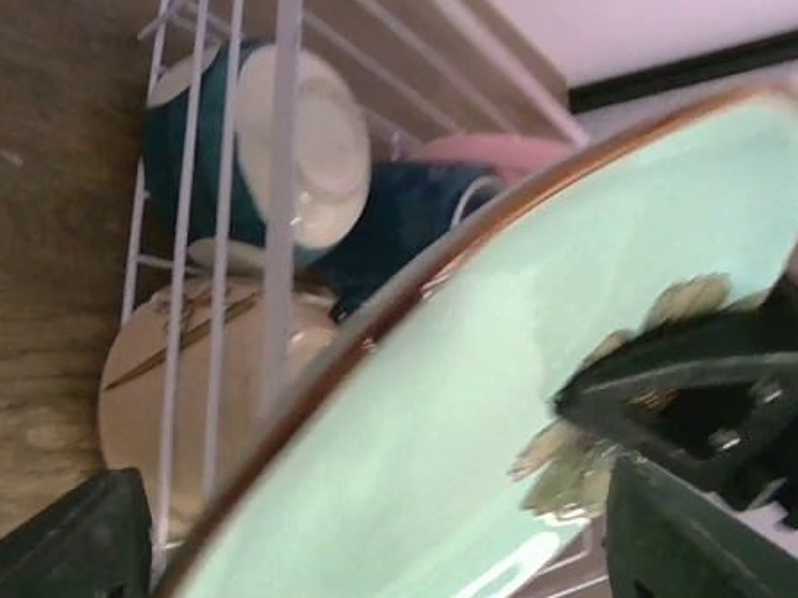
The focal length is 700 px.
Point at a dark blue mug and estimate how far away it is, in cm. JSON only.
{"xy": [420, 200], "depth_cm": 35.5}
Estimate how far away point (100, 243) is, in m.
0.304
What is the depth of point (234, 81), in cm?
28.2
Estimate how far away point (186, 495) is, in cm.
26.1
